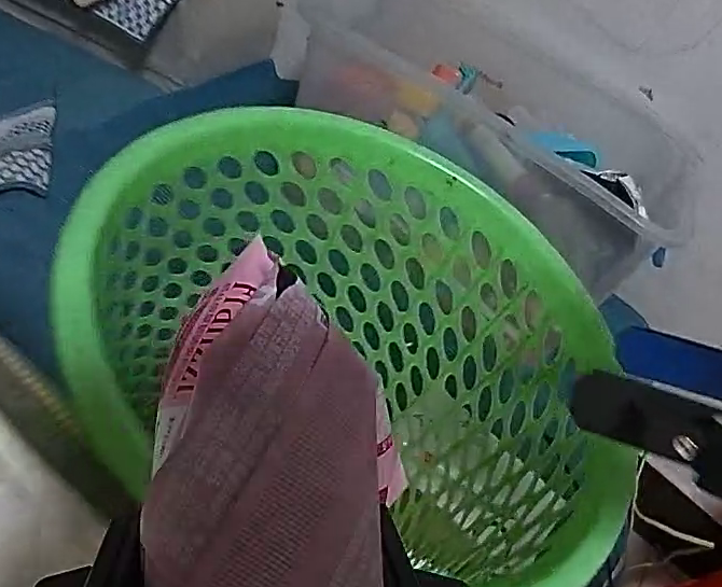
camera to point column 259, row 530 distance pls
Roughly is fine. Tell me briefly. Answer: Point column 259, row 530 appears at a camera distance of 0.09 m.
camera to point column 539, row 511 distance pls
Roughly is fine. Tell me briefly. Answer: Point column 539, row 511 appears at a camera distance of 0.30 m.
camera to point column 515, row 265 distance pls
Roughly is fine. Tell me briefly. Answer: Point column 515, row 265 appears at a camera distance of 0.37 m.
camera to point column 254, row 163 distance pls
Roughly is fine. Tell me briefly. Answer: Point column 254, row 163 appears at a camera distance of 0.34 m.
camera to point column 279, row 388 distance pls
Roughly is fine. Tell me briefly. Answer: Point column 279, row 388 appears at a camera distance of 0.10 m.
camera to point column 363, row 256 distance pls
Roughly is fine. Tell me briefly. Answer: Point column 363, row 256 appears at a camera distance of 0.41 m.
